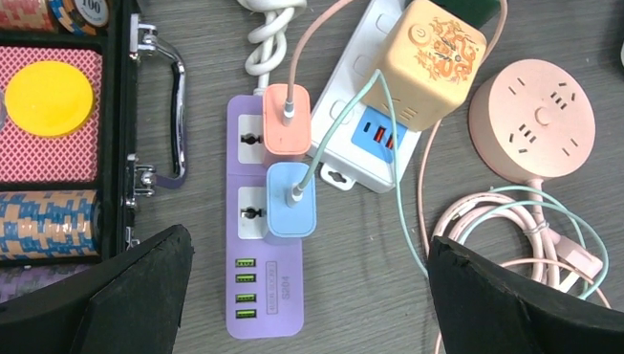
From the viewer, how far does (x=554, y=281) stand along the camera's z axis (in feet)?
1.02

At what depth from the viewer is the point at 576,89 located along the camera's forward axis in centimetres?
34.4

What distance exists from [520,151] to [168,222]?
0.27m

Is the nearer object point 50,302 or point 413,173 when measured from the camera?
point 50,302

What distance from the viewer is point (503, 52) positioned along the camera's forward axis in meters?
0.37

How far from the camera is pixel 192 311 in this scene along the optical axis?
10.81 inches

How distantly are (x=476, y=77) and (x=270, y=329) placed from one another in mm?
270

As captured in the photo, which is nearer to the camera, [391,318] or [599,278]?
[391,318]

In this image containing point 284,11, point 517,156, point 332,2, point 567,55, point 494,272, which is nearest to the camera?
point 494,272

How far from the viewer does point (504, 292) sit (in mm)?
87

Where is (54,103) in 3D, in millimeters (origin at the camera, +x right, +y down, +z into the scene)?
(-160, -45, 260)

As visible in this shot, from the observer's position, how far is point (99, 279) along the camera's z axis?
9.3cm

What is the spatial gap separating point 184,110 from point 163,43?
0.05 metres

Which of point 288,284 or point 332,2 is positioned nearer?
point 288,284

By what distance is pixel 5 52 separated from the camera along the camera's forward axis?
0.876ft

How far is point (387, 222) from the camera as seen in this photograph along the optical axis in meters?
0.32

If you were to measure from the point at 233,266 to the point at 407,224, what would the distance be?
13.9 cm

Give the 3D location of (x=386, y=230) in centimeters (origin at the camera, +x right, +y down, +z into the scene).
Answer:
(5.7, 4.1, 31.4)

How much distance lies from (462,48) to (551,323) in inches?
8.70

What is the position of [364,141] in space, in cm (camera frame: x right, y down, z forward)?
(3.7, -2.5, 29.3)

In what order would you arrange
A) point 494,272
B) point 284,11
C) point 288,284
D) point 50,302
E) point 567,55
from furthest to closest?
point 567,55, point 284,11, point 288,284, point 494,272, point 50,302

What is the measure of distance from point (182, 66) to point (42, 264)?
15.7 centimetres

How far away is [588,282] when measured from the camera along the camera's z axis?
328mm
